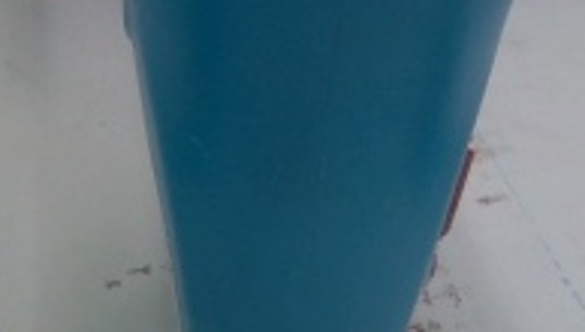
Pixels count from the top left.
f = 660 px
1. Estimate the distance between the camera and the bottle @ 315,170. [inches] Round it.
3 inches, roughly.
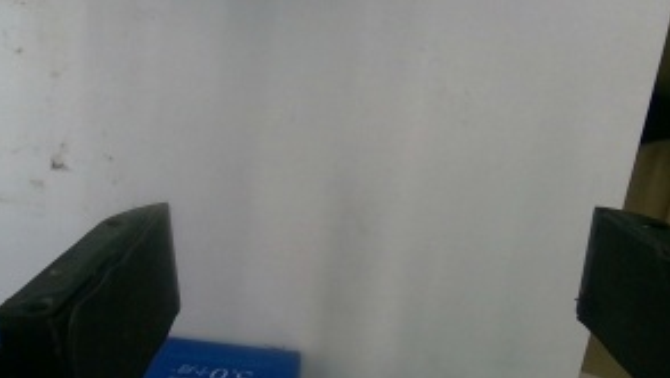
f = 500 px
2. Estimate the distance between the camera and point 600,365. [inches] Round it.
14 inches, roughly.
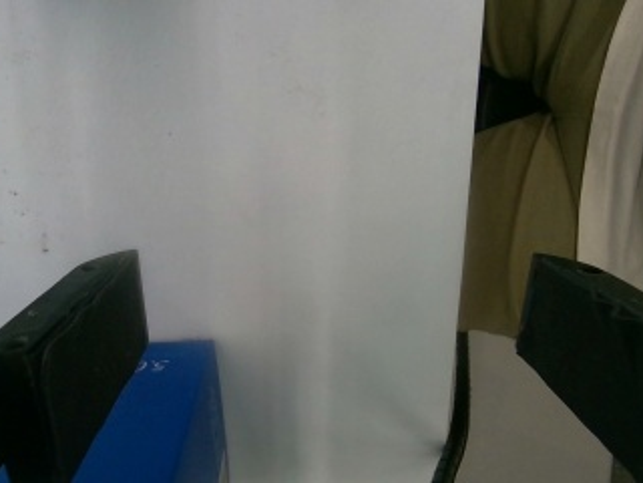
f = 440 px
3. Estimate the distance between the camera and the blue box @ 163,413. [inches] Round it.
7 inches, roughly.
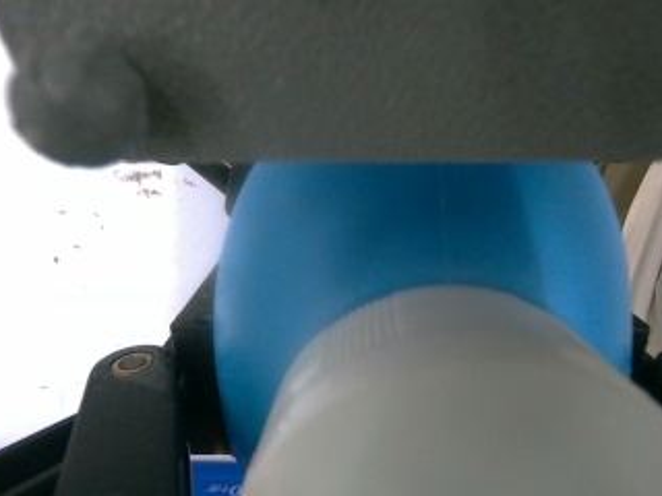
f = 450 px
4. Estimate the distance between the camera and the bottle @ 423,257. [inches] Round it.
3 inches, roughly.
